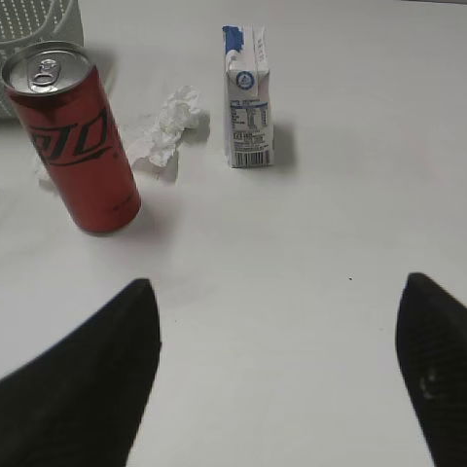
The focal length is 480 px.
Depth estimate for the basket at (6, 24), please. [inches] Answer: About 21 inches from the camera.
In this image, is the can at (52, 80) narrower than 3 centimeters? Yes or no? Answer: No
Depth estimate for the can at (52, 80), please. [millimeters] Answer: 283 millimeters.
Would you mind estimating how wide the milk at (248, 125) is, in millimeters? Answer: That'd be about 34 millimeters.
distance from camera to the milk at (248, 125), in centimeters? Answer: 39 centimeters or so.
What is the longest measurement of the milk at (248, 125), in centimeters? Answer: 12 centimeters or so.
